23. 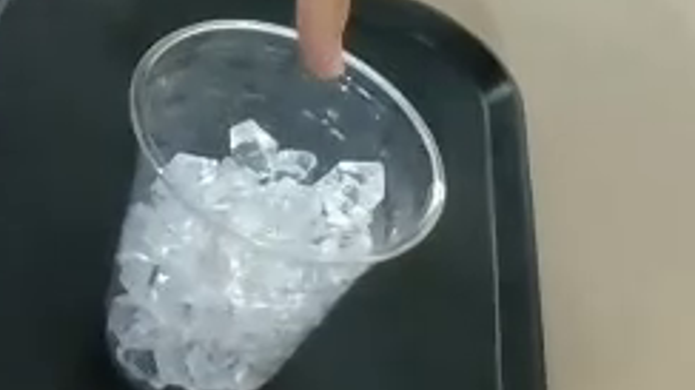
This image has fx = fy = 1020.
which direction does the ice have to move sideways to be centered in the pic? Right.
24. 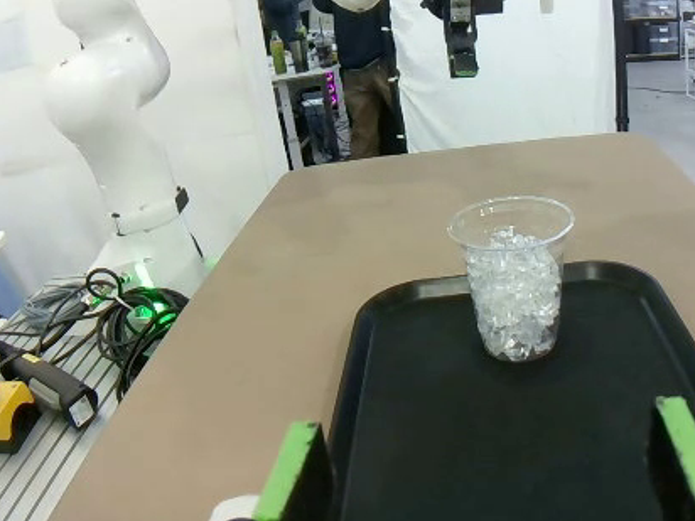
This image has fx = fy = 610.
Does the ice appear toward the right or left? Right.
